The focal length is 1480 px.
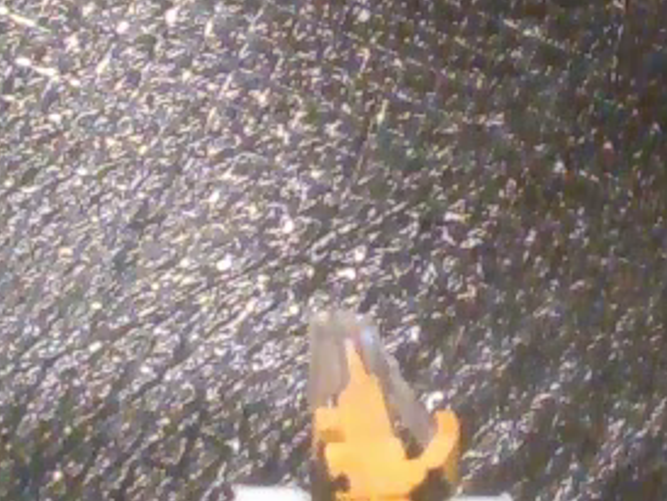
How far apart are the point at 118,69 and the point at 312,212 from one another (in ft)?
0.180

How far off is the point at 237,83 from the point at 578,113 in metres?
0.080

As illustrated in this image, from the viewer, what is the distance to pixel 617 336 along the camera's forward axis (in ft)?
1.098

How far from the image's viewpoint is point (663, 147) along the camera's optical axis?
347 mm

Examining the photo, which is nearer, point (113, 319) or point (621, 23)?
point (113, 319)

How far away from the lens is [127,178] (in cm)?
33.3

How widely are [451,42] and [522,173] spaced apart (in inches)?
1.40

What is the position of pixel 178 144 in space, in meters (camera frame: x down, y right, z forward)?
(-0.024, -0.035, 0.336)

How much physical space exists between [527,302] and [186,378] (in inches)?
3.08

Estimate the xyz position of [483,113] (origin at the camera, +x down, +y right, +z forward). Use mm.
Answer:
(-32, 35, 345)

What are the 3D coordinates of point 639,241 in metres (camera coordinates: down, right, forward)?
(-0.002, 0.071, 0.341)

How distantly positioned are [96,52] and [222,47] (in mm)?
29

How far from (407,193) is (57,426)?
0.093 m

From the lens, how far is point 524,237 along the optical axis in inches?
13.33

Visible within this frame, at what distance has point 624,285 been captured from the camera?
338 mm

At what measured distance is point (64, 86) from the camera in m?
0.336

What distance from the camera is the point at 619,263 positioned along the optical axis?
1.112 feet

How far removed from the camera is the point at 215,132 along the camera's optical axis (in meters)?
0.337

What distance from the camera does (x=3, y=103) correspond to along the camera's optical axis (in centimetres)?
33.3

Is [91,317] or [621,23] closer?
[91,317]
